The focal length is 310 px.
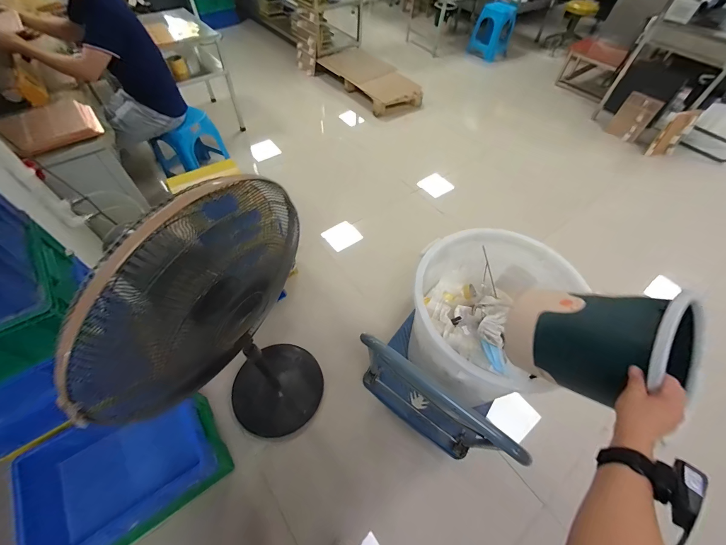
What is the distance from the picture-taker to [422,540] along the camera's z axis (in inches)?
44.06

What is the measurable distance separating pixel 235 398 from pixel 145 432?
320 mm

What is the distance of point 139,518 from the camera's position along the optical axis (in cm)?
91.5

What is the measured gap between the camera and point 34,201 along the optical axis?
0.904 m

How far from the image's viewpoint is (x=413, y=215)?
8.547ft

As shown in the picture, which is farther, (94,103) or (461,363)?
(94,103)

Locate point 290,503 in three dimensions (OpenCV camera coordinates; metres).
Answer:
(-0.270, 0.862, 1.145)

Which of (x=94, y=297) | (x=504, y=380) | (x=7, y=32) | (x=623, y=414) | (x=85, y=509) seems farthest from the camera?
(x=7, y=32)

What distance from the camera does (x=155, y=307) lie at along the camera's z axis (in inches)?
16.48

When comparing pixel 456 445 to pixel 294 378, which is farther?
pixel 294 378

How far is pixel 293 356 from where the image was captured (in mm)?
1384

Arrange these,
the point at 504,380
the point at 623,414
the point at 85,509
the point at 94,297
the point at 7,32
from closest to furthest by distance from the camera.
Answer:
the point at 94,297 < the point at 623,414 < the point at 504,380 < the point at 85,509 < the point at 7,32

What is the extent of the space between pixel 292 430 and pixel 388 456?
0.406 metres

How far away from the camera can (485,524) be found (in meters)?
1.097

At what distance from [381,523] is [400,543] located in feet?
0.291

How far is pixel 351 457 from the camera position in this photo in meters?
1.254

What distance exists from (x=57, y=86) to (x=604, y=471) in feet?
6.624

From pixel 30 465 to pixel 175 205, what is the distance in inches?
42.83

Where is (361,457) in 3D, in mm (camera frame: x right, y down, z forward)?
(-4, 759, 1259)

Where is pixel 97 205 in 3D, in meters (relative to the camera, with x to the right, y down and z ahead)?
(-0.926, -0.232, 1.071)

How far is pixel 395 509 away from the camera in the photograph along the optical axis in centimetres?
118.0

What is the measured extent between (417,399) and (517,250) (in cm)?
66.8

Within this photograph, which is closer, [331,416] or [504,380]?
[504,380]
